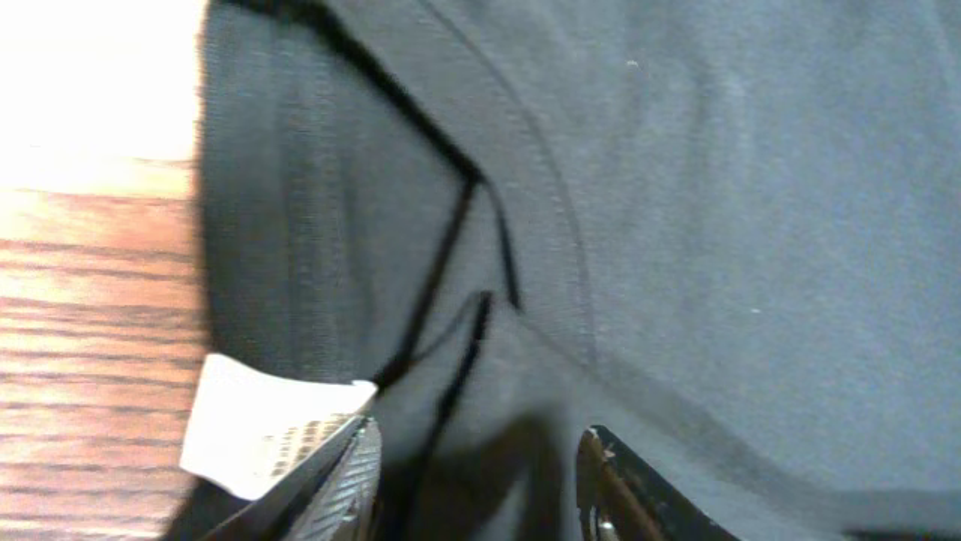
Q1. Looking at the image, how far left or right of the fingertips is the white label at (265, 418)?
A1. 4.5 centimetres to the left

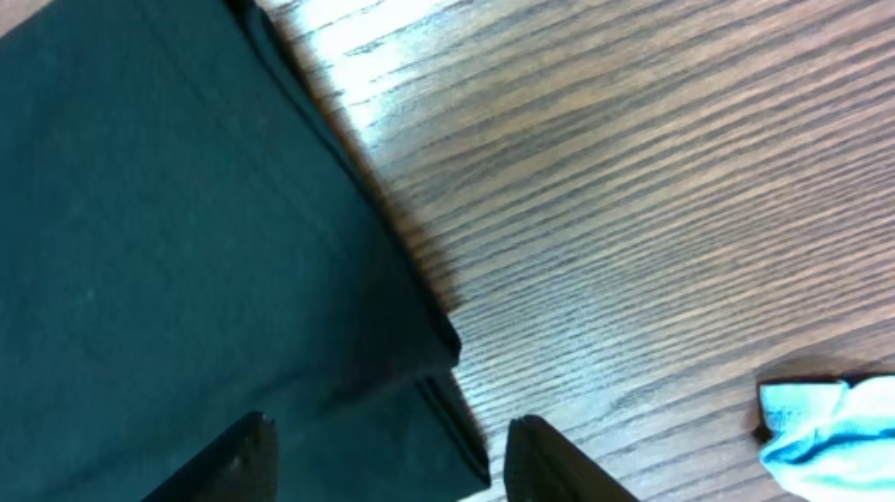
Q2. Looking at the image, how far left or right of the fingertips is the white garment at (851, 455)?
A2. 14.4 centimetres to the right

